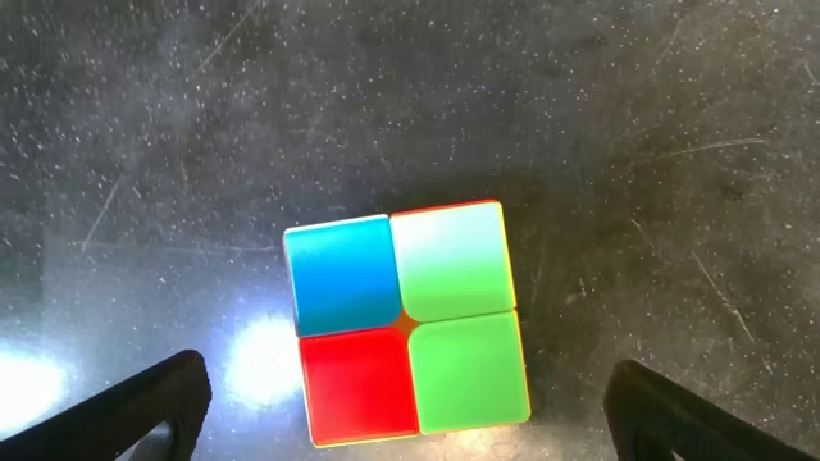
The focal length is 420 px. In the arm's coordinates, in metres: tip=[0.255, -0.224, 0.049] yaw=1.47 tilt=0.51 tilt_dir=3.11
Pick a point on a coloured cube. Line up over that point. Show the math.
Coloured cube: pixel (340, 251)
Where the gripper would land: (408, 363)
Error right in the picture ≈ -0.015 m
Error up in the picture ≈ 0.026 m
Picture right, in the arm's axes = (cos(yaw), sin(yaw)) = (cos(1.47), sin(1.47)) = (0.101, 0.995)
Picture up, in the arm's axes = (-sin(yaw), cos(yaw)) = (-0.995, 0.101)
Move = error right * picture right + error up * picture up = -0.015 * (0.101, 0.995) + 0.026 * (-0.995, 0.101) = (-0.027, -0.012) m
New position = tip + move = (0.255, -0.224) + (-0.027, -0.012) = (0.228, -0.236) m
Length of the move = sqrt((-0.027)^2 + (-0.012)^2) = 0.030 m
Lined up before the move (within 0.02 m)? 0.030 >= 0.02, so no
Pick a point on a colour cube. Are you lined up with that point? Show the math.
Colour cube: pixel (408, 331)
Where the gripper would land: (408, 363)
Error right in the picture ≈ 0.000 m
Error up in the picture ≈ 0.009 m
Picture right, in the arm's axes = (cos(yaw), sin(yaw)) = (cos(1.47), sin(1.47)) = (0.101, 0.995)
Picture up, in the arm's axes = (-sin(yaw), cos(yaw)) = (-0.995, 0.101)
Move = error right * picture right + error up * picture up = 0.000 * (0.101, 0.995) + 0.009 * (-0.995, 0.101) = (-0.009, 0.001) m
New position = tip + move = (0.255, -0.224) + (-0.009, 0.001) = (0.246, -0.223) m
Length of the move = sqrt((-0.009)^2 + 0.001^2) = 0.009 m
Lined up (within 0.02 m)? 0.009 < 0.02, so yes
